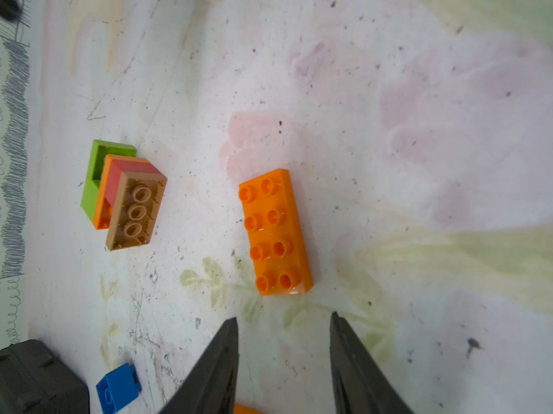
Operator: Suppose a sheet of paper hides the photo's right half. Would most of the blue square lego brick @ x=120, y=387 be hidden?
[1] no
[2] yes
Robot: 1
Operator: Looking at this photo's reflection in a mirror, which side of the picture is the blue square lego brick @ x=120, y=387 on, right or left?
[1] left
[2] right
Robot: 2
Operator: Panning which way, left or right, would be a mistake if you want the black case @ x=27, y=381 centred in the shot?
[1] right
[2] left
Robot: 1
